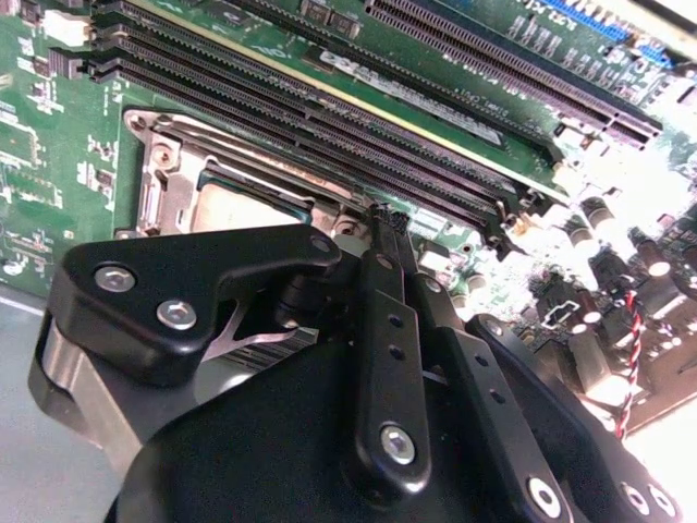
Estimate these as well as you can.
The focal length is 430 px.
Prompt: Compare the point at (310, 308) with the point at (346, 235): which one is closer to the camera?
Response: the point at (310, 308)

Prompt: Could you estimate how far the point at (283, 155) is from the camera?
Response: 149 mm

Prompt: The point at (181, 374) — depth?
Response: 72 mm

